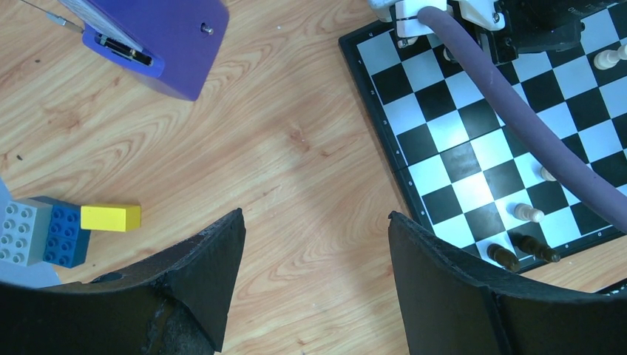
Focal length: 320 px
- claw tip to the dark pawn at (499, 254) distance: 229 millimetres
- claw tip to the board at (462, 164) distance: 216 millimetres
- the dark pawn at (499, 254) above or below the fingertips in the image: below
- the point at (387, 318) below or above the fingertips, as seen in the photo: below
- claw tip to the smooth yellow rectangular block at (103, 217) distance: 289 millimetres
